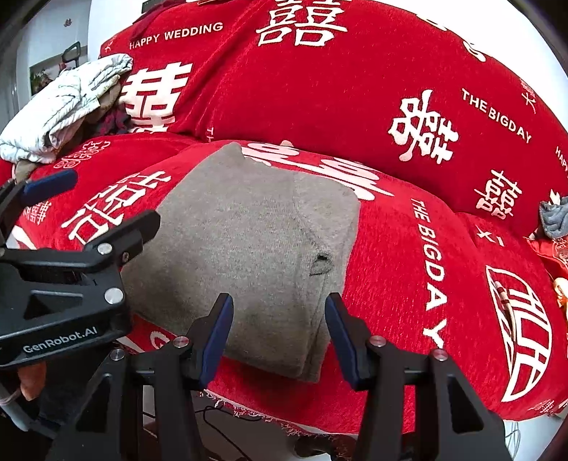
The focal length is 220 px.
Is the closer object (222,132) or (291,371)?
(291,371)

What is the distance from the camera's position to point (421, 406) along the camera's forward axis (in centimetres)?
5.0

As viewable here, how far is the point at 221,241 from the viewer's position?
0.191 m

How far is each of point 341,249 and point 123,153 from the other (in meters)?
0.592

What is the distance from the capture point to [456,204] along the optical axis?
500 millimetres

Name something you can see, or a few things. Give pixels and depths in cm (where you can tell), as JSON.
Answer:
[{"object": "garment", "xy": [248, 249], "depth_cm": 18.9}, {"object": "towel", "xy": [560, 216]}]

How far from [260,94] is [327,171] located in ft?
0.940

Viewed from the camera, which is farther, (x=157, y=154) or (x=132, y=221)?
(x=157, y=154)

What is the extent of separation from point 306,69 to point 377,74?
0.176 meters

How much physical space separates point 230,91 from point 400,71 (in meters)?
0.456

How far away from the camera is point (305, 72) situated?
1.492ft

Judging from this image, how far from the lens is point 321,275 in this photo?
0.178 m

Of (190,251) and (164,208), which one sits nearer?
(190,251)

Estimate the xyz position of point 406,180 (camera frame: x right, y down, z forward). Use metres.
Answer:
(0.326, -0.135, 0.522)

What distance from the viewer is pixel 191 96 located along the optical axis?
55.9cm

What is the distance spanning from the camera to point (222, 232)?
0.198 meters

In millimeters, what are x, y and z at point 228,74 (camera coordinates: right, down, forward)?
(-154, -452, 518)

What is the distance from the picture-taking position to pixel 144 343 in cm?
20.8
